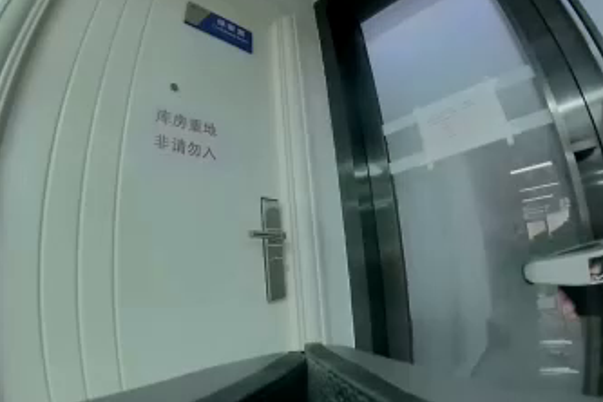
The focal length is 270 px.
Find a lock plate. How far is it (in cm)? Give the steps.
Position in the image: (272, 250)
Opposite edges: (266, 198), (270, 301)
Apparent size = sqrt((270 - 266)^2 + (301 - 198)^2) = 103 px
Physical size ≈ 33.8 cm
Depth = focal length * physical size / apparent size = 270 * 33.8 / 103 = 88.6 cm
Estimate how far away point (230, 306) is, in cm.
73.7
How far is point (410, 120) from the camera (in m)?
1.086
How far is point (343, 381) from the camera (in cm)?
8.2
